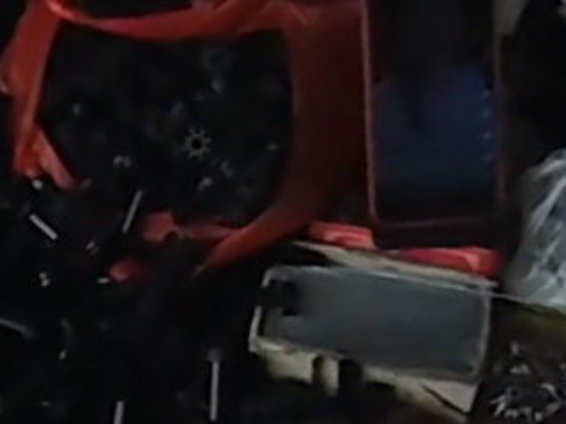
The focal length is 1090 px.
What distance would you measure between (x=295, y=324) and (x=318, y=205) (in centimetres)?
7.8

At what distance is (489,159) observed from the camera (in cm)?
63.2

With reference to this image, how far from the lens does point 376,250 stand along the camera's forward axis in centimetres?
63.8

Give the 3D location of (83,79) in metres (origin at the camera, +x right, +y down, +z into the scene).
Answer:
(-0.120, -0.080, 0.657)

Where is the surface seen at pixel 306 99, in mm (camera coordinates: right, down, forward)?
(14, -67, 651)

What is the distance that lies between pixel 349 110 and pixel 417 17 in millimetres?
72

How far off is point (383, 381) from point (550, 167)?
0.554 feet

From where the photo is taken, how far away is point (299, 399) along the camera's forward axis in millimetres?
588

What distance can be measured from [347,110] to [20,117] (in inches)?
7.67

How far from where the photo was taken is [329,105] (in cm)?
65.6

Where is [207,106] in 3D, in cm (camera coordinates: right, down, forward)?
(-4.6, -6.4, 66.7)

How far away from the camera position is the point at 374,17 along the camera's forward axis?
61.5cm

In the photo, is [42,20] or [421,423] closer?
[421,423]

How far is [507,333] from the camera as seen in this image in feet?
2.05

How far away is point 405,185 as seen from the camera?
63.1 cm

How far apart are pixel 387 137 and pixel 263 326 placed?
0.13 metres

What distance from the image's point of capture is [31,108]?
2.125ft

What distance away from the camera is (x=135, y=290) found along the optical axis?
1.956 feet

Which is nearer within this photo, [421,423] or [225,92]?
[421,423]

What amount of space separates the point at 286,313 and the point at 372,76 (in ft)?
0.47
